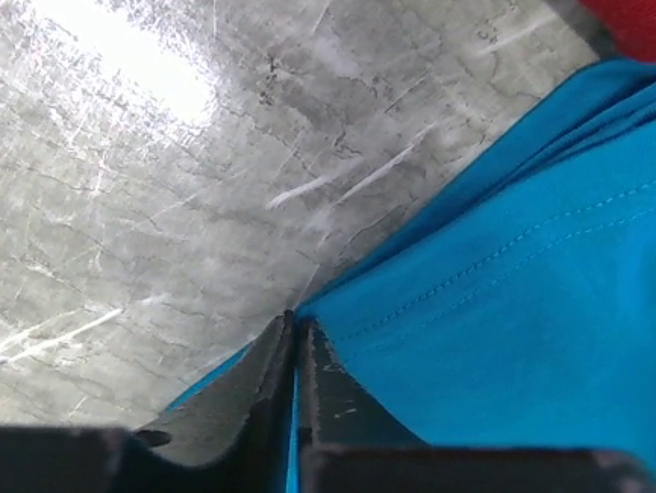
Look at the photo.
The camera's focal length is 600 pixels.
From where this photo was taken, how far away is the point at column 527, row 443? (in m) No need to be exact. 0.18 m.
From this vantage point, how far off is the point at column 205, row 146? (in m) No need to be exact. Depth: 0.13 m.
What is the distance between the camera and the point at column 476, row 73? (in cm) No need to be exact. Depth: 13 cm.
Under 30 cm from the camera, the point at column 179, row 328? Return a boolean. True
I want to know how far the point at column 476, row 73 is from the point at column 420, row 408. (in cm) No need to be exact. I get 9 cm.
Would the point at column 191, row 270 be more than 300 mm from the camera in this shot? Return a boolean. False
